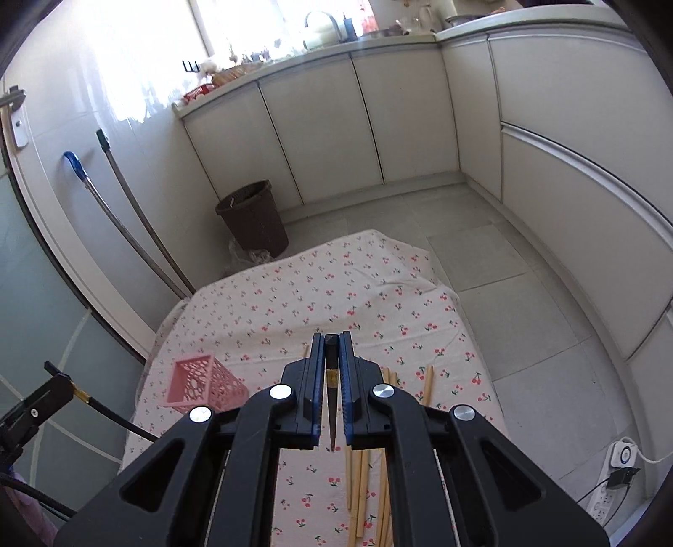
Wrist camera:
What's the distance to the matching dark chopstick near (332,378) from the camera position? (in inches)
4.8 inches.
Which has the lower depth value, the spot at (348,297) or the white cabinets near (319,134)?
The spot at (348,297).
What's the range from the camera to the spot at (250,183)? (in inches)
44.7 inches.
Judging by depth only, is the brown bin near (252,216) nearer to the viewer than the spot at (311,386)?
No.
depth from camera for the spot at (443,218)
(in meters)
0.987 meters.
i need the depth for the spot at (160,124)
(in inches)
29.4 inches.
